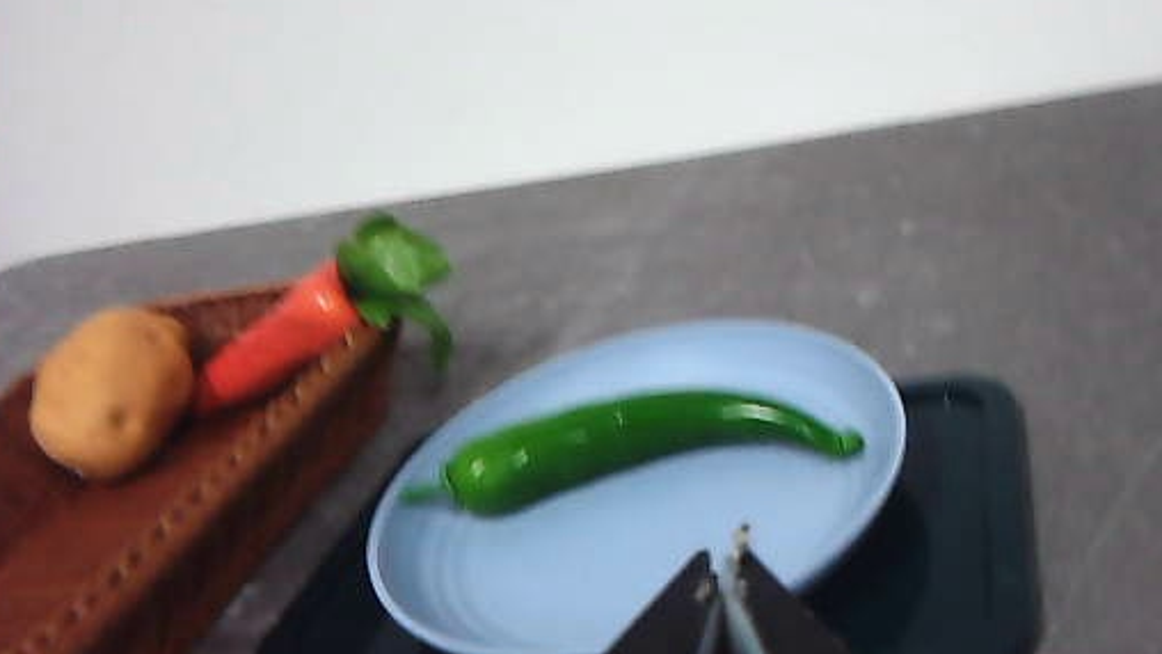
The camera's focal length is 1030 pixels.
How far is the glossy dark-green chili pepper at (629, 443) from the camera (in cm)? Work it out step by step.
Actual span: about 14.4 cm
Edge pixels: (441, 474), (809, 415)
Apparent span = sqrt((809 - 441)^2 + (474 - 415)^2) = 373 px
Distance from the camera = focal length * actual span / apparent span = 1030 * 14.4 / 373 = 39.8 cm
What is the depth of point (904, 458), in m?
0.392
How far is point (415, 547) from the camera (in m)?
0.388
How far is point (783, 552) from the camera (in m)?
0.354
